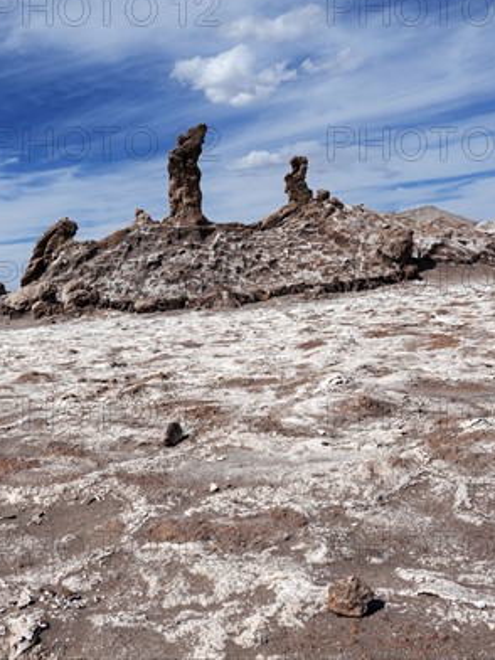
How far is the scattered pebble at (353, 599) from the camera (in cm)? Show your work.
Endpoints: (326, 598), (375, 598)
True size ~ 24.6 cm
Size in the image = 375 - 326 = 49 px
Focal length ~ 690 px
Distance from the camera = focal length * true size / size in the image = 690 * 24.6 / 49 = 346.4 cm
